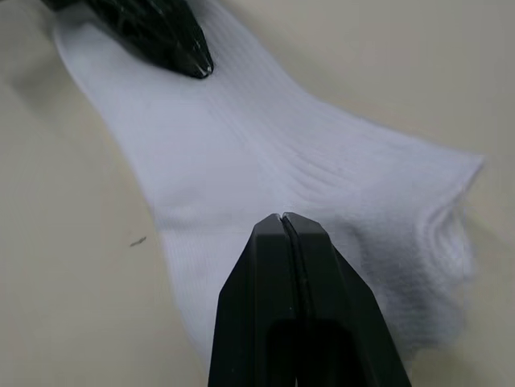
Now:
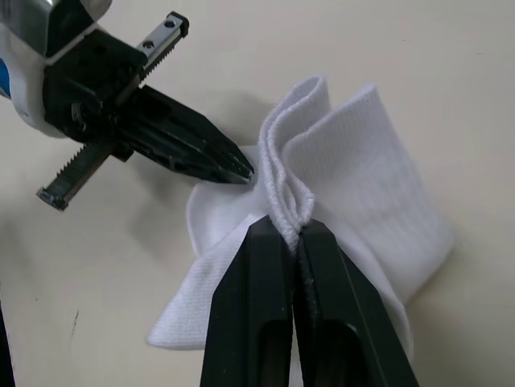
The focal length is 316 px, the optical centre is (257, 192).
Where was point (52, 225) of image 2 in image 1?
out of view
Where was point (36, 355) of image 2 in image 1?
out of view
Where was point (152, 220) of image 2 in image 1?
[58, 82]
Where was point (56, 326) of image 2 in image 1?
out of view
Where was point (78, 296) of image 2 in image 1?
out of view
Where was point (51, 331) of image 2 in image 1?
out of view
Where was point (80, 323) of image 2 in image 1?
out of view
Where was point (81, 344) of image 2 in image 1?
out of view
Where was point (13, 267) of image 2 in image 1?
out of view
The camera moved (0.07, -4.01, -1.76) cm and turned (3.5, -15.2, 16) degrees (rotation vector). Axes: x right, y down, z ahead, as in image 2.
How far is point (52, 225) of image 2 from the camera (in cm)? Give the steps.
In image 1: out of view, so can't triangulate
Estimated depth ≈ 23.7 cm
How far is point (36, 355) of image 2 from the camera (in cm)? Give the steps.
In image 1: out of view, so can't triangulate
Estimated depth ≈ 18.0 cm
